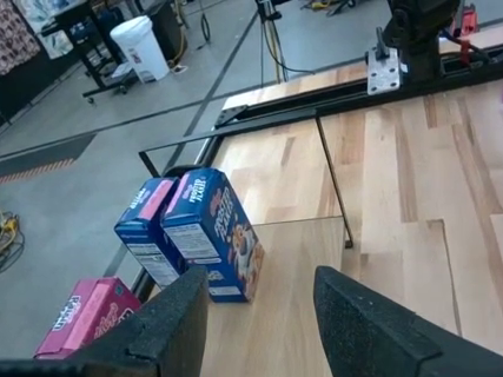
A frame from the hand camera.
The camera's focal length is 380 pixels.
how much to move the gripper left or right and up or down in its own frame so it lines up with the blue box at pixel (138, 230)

0.091 m left / 0.074 m down.

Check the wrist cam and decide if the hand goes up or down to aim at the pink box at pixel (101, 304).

Down.

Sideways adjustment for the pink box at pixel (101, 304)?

0.105 m left.

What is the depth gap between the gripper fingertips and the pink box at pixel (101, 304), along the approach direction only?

Around 0.149 m.

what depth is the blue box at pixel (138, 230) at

Around 0.343 m.

